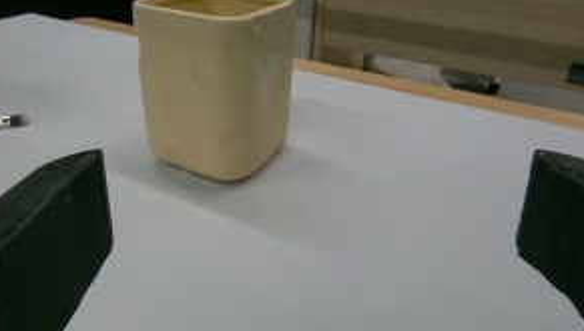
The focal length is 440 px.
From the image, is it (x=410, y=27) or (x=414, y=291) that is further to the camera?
(x=410, y=27)

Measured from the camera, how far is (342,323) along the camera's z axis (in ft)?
0.645

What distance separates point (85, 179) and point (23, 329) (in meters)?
0.027

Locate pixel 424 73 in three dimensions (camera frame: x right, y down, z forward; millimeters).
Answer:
(587, -412, 1941)

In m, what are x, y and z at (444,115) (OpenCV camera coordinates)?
(0.136, -0.045, 0.393)

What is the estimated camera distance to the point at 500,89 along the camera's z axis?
6.690ft

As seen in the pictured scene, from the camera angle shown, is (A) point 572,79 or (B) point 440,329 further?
(A) point 572,79

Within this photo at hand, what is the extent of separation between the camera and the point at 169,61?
0.245 metres

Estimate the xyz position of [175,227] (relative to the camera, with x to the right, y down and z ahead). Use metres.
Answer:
(-0.066, 0.035, 0.245)

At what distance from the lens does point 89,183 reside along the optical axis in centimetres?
8.0

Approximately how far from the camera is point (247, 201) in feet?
0.884

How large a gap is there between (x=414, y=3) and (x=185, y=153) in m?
1.295

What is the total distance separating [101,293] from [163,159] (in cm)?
10.9

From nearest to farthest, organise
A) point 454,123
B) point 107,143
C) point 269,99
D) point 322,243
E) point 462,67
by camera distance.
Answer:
point 322,243, point 269,99, point 107,143, point 454,123, point 462,67

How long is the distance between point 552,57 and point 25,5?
163.1 centimetres

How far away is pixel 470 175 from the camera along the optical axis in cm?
30.9

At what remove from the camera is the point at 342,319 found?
0.652 ft

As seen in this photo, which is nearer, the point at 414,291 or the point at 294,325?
the point at 294,325

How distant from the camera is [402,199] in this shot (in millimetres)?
280

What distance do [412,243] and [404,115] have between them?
173mm

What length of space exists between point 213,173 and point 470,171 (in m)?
0.179

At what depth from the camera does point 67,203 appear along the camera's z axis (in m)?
0.074

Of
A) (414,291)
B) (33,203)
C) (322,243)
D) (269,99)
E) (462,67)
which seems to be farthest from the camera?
(462,67)
